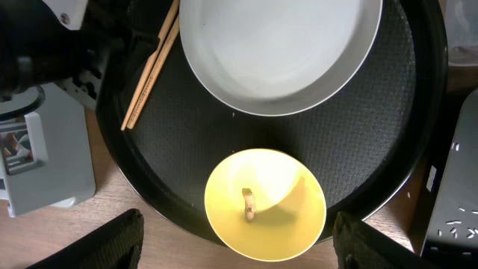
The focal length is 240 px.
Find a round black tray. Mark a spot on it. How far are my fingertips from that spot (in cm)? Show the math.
Where the fingertips would meet: pixel (236, 222), depth ≈ 9.5 cm
Round black tray: pixel (357, 137), depth ≈ 24.9 cm
Ahead = object depth − fingertip depth = 24.9 − 9.5 = 15.4 cm
Right of the fingertips ≈ 12.4 cm
Down from the fingertips ≈ -3.1 cm
Straight-line distance = √(ahead² + right² + down²) = √(15.4² + 12.4² + (-3.1)²) = 20.0 cm
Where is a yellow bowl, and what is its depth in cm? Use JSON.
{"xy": [272, 238], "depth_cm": 25.8}
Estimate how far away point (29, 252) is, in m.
0.41
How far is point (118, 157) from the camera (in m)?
0.30
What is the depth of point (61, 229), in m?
0.38
